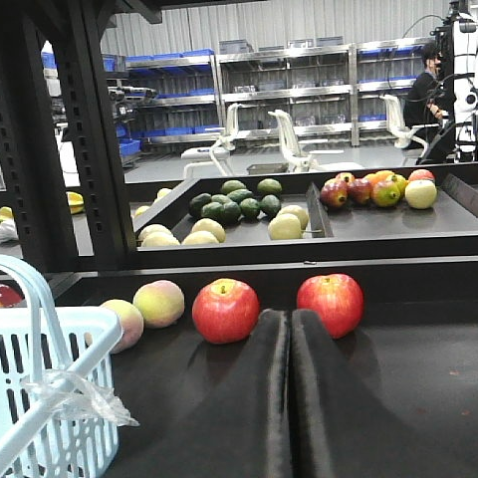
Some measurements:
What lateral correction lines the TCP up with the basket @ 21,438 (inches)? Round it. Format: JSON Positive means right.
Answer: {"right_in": -7}
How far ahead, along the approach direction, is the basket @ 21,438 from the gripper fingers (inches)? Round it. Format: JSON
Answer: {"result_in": 6}
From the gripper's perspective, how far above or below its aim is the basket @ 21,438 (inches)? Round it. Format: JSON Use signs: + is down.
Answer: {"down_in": 7}
